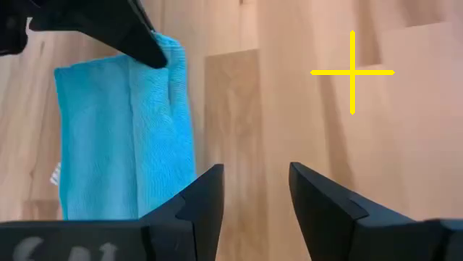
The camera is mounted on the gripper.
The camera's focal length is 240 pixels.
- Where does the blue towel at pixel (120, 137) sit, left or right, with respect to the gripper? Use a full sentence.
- The lateral correction needed for the blue towel at pixel (120, 137) is to the left.
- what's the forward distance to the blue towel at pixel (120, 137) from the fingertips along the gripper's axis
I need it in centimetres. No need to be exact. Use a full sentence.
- Along where the gripper points, the separation between its tips and the blue towel at pixel (120, 137) is 8 cm.
